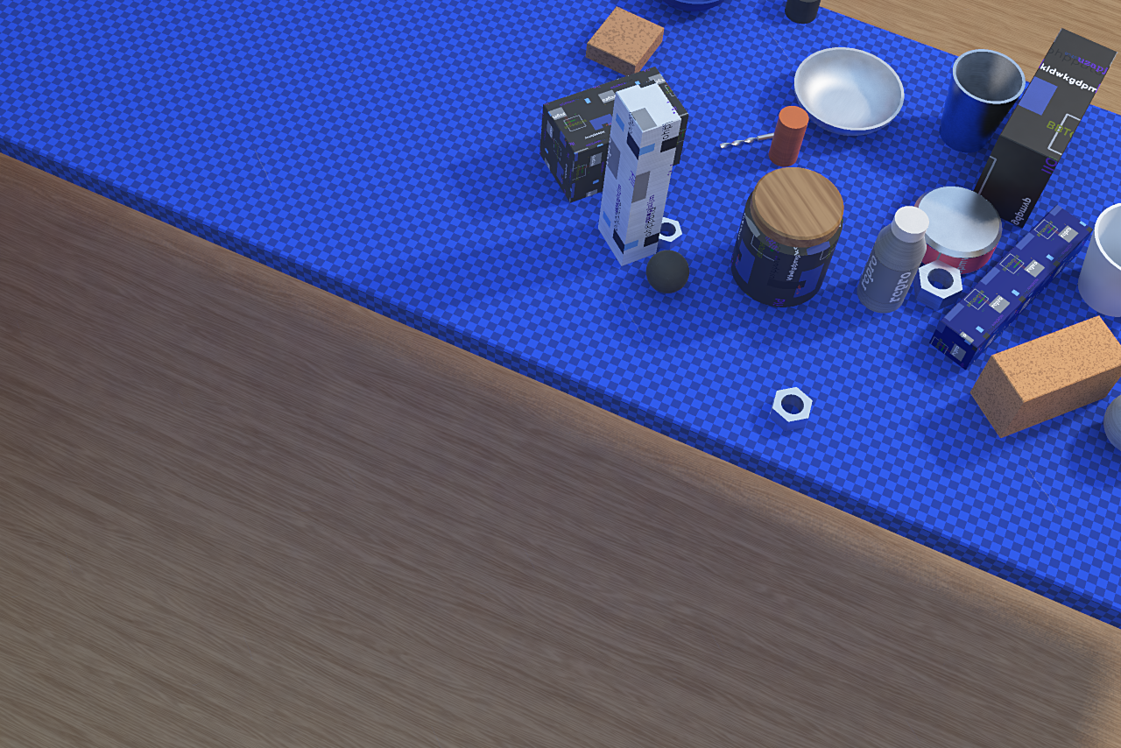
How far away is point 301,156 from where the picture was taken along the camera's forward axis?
1403 mm

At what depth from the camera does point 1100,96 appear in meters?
2.34

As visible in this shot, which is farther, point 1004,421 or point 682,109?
point 682,109

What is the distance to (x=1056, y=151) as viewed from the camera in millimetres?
1327

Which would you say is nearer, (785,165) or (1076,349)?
(1076,349)

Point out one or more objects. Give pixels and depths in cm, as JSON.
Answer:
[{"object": "nut", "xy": [794, 400], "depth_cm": 128.0}]

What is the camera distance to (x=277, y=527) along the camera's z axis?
186.0 centimetres

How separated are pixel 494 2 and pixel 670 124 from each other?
0.40 m

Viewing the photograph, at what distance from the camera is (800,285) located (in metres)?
1.31

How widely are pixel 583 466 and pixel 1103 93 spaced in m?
1.10

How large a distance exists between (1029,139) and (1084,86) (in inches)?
3.73

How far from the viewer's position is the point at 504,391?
1985 mm

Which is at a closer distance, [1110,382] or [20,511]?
[1110,382]

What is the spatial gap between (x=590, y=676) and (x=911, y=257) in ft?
2.44

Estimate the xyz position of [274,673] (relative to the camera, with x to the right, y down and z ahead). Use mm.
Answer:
(-346, 363, 1759)

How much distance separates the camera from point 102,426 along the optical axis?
6.304 feet

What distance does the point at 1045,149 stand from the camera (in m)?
1.33

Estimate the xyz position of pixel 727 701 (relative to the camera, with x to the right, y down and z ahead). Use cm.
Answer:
(20.4, 40.0, 177.3)
